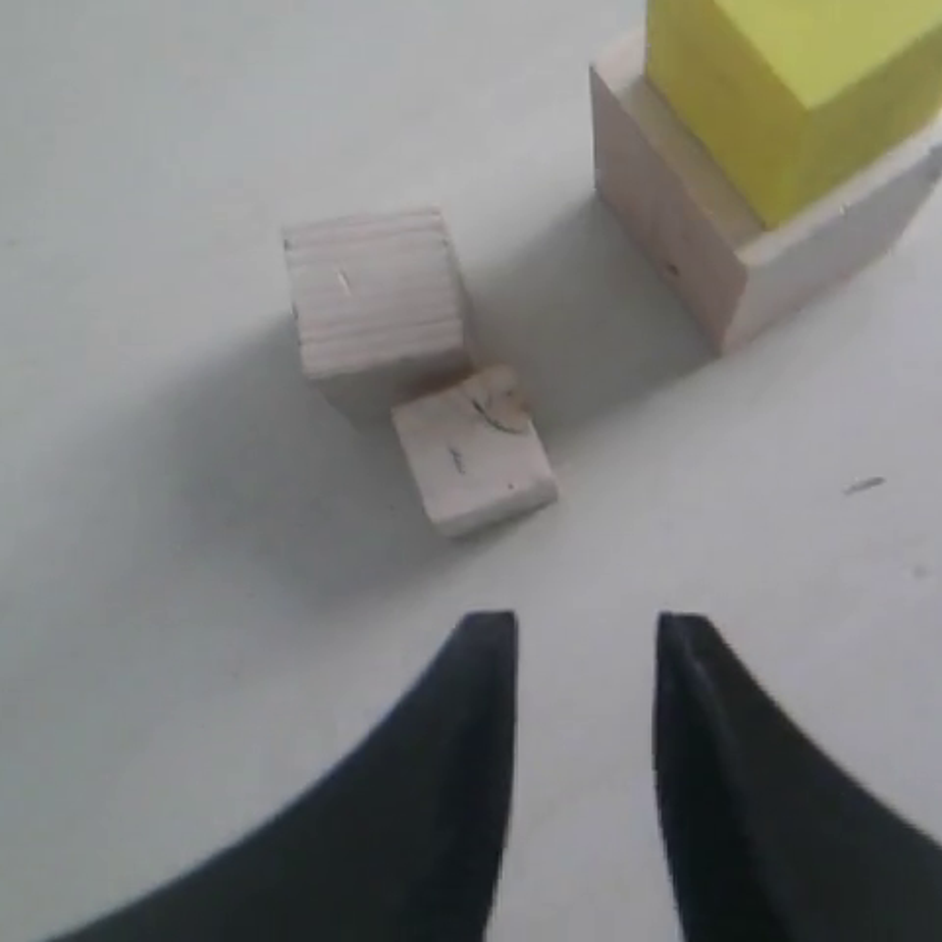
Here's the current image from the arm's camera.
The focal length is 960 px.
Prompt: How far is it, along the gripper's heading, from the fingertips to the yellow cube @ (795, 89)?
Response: 4.7 inches

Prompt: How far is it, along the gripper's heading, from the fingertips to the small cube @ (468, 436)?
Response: 7.0 inches

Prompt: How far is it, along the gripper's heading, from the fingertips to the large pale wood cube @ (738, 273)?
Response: 6.7 inches

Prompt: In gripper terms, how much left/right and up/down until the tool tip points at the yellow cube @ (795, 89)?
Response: 1.7 inches right, then 2.6 inches up

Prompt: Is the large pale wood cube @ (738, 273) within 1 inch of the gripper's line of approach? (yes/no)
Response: no

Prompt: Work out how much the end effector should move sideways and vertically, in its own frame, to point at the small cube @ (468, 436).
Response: 1.5 inches left, then 1.4 inches down

